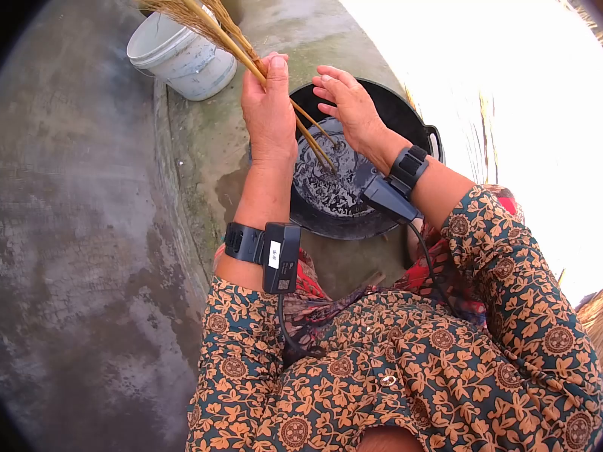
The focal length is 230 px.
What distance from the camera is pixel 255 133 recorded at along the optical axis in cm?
21.8

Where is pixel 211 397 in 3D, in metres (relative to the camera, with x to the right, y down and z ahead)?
(-0.092, 0.167, 0.170)

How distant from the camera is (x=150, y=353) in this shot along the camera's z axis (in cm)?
43.6

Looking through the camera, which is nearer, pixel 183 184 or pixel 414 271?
pixel 414 271

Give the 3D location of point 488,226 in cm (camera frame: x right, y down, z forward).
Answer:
(20.4, -0.2, 19.4)

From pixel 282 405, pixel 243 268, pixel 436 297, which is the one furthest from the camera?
pixel 436 297

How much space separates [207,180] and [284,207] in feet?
2.08

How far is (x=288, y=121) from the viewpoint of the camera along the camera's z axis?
21.3 centimetres

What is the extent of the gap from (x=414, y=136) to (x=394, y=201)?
1.284 ft

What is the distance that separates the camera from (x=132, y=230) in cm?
54.8

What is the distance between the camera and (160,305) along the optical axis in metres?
0.56

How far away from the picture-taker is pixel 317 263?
2.442 ft

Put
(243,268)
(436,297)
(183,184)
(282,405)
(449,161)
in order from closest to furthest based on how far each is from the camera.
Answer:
(282,405) < (243,268) < (436,297) < (449,161) < (183,184)

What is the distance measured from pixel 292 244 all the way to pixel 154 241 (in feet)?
2.06

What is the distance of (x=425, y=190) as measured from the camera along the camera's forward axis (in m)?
0.24

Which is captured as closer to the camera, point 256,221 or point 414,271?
point 256,221

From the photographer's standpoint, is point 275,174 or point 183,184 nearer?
point 275,174

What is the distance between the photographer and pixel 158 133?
74.6 cm

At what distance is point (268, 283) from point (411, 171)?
0.20 metres

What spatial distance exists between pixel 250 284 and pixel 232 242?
0.159 ft

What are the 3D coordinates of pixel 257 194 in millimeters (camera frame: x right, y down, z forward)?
(-44, -32, 228)

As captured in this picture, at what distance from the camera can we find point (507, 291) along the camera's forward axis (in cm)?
15.3

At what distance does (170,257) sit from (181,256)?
0.203ft
